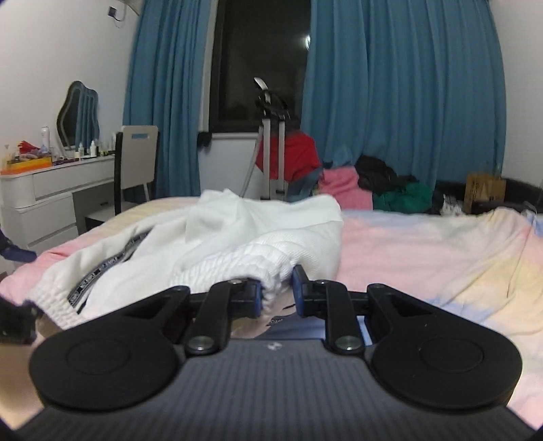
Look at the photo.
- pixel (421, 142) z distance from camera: 1.46 meters
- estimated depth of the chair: 1.34 meters
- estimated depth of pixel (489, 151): 1.30 meters
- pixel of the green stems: not visible
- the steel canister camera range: steel canister not found
